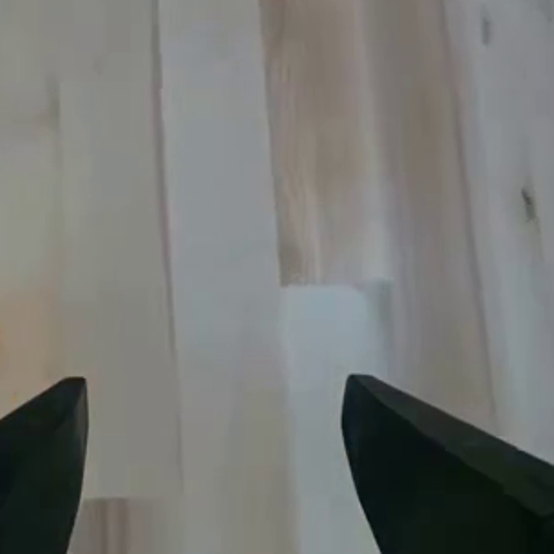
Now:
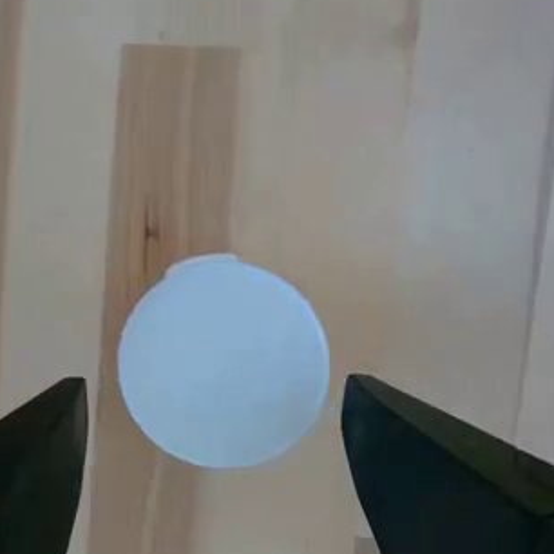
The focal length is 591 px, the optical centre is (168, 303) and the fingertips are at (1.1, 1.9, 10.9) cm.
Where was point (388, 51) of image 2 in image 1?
[39, 131]
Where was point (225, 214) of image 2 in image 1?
out of view
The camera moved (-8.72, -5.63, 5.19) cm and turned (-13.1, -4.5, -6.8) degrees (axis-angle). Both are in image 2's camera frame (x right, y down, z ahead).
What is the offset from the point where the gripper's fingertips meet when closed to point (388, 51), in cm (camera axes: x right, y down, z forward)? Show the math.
Same point in image 1: (39, 131)
Lens distortion: small
Corrected for the turn = (39, 131) rotated by (13.1, 4.5, 6.8) degrees = (108, -38)
Disparity in x = 108 - 388 = -280 px
Pixels from centre = 108 - 168 = -60 px
Depth = (focal length × move right - pixels from centre × move ahead) / disparity = (591 × (-8.72) - (-60) × 5.19) / (-280) = (-5153.52 - (-311.4)) / (-280) = -4842.12 / (-280) = 17.3 cm
Right of the camera = (x - centre x) × depth / focal length = (388 - 168) × 17.3 / 591 = 6.4 cm
Down from the camera = (y - centre y) × depth / focal length = (51 - 303) × 17.3 / 591 = -7.4 cm
Offset = (right, down, depth) - fingertips = (6.4, -7.4, 17.3) - (1.1, 1.9, 10.9) = (5.3, -9.3, 6.4) cm
Between the fingers? no
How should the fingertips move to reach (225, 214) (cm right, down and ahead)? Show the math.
Same point in image 1: out of view, so can't triangulate
Depth ≈ 18.4 cm
Right of the camera = (x - centre x) × depth / focal length = (225 - 168) × 18.4 / 591 = 1.8 cm
Down from the camera = (y - centre y) × depth / focal length = (214 - 303) × 18.4 / 591 = -2.8 cm
Offset = (right, down, depth) - fingertips = (1.8, -2.8, 18.4) - (1.1, 1.9, 10.9) = (0.7, -4.7, 7.5) cm
Between the fingers? no
